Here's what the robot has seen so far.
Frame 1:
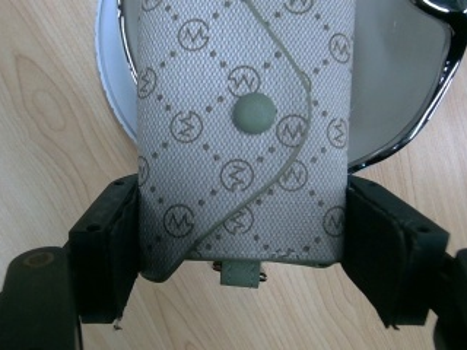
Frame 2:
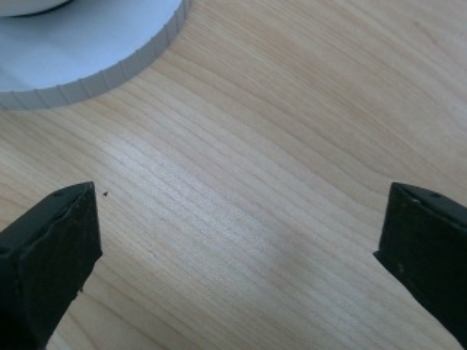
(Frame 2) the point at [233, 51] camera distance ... 17.2 cm
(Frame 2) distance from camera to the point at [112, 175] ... 14.2 cm
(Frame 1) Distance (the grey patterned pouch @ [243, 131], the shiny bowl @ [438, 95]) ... 8.4 cm
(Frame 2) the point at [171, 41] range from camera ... 16.8 cm
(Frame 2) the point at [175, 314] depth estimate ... 12.8 cm
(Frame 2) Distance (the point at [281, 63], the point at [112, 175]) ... 10.5 cm
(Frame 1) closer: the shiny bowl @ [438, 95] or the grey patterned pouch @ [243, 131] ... The grey patterned pouch
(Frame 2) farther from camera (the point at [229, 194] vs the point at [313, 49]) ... The point at [313, 49]
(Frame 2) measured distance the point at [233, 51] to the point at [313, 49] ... 4.5 cm
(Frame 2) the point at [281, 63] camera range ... 17.3 cm
